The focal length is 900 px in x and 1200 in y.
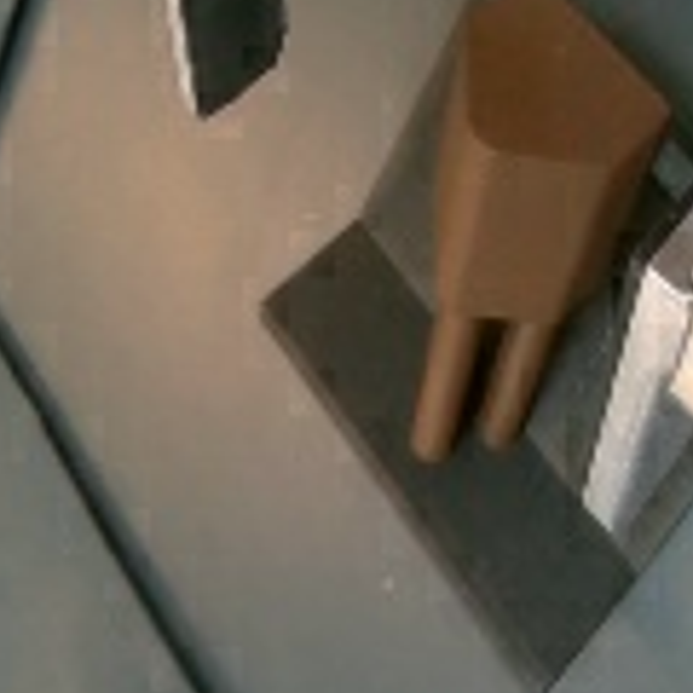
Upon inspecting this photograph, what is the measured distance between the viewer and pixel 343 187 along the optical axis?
303 mm

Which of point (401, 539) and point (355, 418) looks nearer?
point (355, 418)

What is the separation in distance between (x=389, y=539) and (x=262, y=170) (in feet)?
0.350

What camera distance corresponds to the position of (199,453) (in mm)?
344

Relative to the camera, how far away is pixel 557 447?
0.260 metres

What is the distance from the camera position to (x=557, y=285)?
19.7cm

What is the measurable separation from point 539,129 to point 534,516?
0.105m

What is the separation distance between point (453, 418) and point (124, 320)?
0.169m

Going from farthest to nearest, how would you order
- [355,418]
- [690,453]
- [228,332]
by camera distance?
[228,332] → [355,418] → [690,453]

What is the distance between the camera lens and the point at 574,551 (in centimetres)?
25.1

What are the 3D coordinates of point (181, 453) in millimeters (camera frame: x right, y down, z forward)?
(-63, 31, 350)

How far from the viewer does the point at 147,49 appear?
1.141 feet

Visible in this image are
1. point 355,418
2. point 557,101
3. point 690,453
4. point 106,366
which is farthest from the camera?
point 106,366

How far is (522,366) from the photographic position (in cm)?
23.7

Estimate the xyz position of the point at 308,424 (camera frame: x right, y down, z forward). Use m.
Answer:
(-0.013, 0.021, 0.316)

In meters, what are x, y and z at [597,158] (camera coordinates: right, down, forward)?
(0.049, -0.027, 0.174)

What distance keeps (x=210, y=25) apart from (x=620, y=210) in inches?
3.53

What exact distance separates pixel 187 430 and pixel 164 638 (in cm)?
6.5

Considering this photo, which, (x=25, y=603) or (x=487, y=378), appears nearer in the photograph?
(x=487, y=378)

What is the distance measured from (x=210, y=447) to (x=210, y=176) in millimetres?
76

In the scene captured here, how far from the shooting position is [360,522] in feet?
1.004

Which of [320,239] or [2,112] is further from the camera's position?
[2,112]

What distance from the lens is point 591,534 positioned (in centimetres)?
25.3
